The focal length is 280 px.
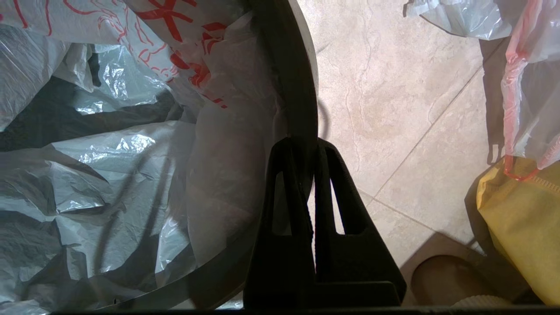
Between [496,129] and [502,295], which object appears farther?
[502,295]

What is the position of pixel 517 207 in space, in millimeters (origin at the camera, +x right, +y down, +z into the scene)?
(392, 80, 464)

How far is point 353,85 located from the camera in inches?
16.29

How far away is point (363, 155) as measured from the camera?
0.470m

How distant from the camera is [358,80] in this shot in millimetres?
412

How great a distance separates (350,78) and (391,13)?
0.321 ft

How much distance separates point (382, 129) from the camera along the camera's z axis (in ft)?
1.489

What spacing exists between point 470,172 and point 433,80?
208 mm

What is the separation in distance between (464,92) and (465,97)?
1.0 centimetres

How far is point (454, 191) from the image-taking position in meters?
0.534

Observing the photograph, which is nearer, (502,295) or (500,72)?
(500,72)

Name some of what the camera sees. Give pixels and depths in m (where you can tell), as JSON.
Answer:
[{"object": "yellow fabric bag", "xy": [521, 218], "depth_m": 0.456}, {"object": "hoop", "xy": [297, 87]}]

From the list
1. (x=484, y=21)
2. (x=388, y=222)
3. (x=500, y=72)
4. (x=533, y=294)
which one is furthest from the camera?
(x=533, y=294)

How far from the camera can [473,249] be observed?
0.616m

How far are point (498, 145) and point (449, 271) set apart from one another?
265 millimetres

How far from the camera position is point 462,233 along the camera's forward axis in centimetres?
58.8

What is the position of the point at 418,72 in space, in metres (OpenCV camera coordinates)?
(0.206, -0.129, 0.421)

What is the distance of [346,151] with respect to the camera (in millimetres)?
461
